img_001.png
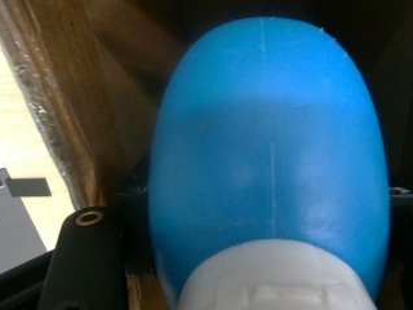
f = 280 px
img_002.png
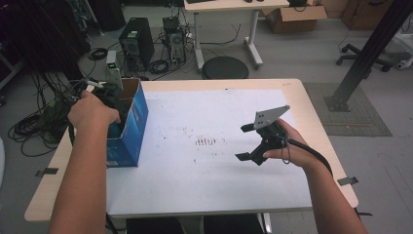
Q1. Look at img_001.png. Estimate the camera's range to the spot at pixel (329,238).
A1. 0.060 m

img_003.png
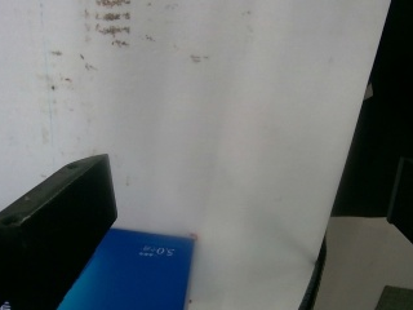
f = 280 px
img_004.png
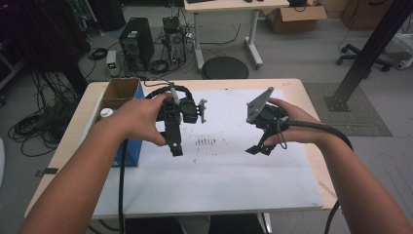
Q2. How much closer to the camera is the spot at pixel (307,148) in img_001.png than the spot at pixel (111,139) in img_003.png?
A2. 0.219 m

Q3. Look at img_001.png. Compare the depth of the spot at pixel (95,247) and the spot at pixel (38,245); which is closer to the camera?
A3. the spot at pixel (95,247)

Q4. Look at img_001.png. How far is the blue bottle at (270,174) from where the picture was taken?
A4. 0.062 m

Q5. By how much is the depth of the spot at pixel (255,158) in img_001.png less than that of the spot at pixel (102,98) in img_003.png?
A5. 0.206 m

